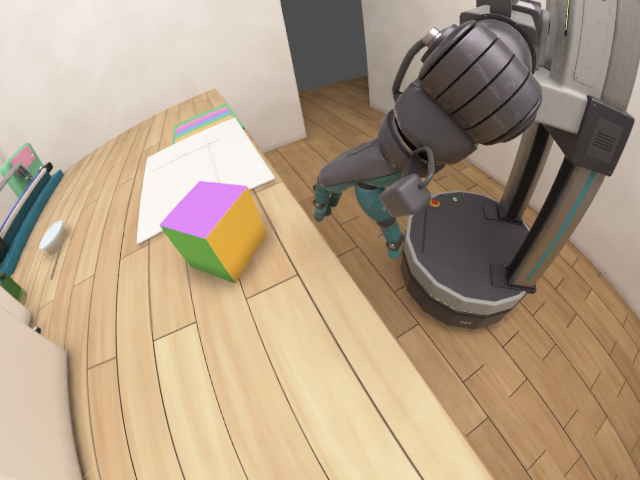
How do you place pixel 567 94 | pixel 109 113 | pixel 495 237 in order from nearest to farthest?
pixel 567 94
pixel 495 237
pixel 109 113

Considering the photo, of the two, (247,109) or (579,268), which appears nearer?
(579,268)

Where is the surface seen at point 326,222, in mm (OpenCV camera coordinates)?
(36, -98, 1491)

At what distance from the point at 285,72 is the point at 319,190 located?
1.916m

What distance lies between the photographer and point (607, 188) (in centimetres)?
77.6

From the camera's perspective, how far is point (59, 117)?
108.9 centimetres

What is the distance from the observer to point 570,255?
3.491 feet

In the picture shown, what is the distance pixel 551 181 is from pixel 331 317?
1623 mm

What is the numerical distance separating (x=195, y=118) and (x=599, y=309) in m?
2.134

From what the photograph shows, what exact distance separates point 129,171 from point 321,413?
90.8cm

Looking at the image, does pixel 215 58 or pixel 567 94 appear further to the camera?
pixel 215 58

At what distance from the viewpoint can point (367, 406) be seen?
0.240 metres

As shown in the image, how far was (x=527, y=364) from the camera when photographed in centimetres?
79.4

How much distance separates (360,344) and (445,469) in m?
0.176

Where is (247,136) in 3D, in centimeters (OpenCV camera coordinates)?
(-19.5, -27.8, 66.5)

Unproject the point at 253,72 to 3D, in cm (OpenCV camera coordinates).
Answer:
(-48.5, -122.3, 165.0)

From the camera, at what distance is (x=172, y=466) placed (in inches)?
7.88

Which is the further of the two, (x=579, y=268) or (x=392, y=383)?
(x=579, y=268)

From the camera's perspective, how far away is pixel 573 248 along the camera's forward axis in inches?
42.78

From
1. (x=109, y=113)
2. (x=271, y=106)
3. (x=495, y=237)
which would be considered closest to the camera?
(x=495, y=237)

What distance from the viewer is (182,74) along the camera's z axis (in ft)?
4.666

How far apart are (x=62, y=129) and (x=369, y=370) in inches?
89.87

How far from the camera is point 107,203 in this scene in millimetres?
615
